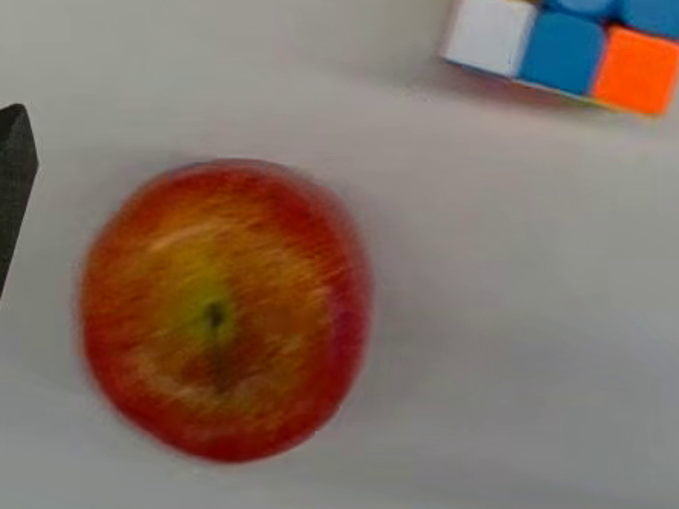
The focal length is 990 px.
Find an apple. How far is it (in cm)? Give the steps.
Location: (224, 298)
Endpoints: (224, 161), (224, 460)
Span in pixels = 460 - 161 = 299 px
Actual span ~ 7.9 cm
Depth = focal length * actual span / span in pixels = 990 * 7.9 / 299 = 26.2 cm
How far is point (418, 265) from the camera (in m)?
0.328
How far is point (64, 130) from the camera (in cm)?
33.3
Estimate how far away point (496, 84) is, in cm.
32.3
